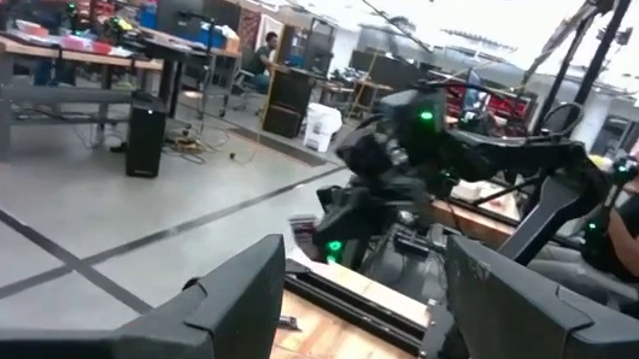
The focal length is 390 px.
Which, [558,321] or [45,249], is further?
[45,249]

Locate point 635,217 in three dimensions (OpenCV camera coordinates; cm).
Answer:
(134.3, 16.1, 158.6)

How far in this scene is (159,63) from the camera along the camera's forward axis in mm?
3857

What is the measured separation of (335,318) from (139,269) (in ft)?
5.709

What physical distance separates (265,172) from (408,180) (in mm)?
3840

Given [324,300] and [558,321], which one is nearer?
[558,321]

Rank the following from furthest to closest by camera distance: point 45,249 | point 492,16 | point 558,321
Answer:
point 492,16 → point 45,249 → point 558,321

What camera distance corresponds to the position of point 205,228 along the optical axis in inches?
108.08

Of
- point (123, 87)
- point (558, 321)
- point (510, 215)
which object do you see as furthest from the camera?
point (123, 87)

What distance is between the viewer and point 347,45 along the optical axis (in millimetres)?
5257

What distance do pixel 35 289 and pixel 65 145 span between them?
2.118 m

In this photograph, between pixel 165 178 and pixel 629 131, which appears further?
pixel 629 131

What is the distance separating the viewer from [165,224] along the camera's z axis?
2659mm

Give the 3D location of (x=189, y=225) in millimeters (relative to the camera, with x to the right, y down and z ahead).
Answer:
(-892, 321, 2724)

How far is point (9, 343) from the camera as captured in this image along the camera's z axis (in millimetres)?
36

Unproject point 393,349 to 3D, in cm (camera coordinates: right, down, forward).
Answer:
(13.3, 30.4, 68.4)

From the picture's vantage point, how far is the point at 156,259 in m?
2.256

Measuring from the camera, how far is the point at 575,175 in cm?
58.1

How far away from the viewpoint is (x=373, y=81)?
5.255 metres

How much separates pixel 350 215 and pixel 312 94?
5.166m

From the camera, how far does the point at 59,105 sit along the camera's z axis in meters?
3.490

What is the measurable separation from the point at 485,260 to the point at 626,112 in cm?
526.5

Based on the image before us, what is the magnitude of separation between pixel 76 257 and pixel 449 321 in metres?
2.038
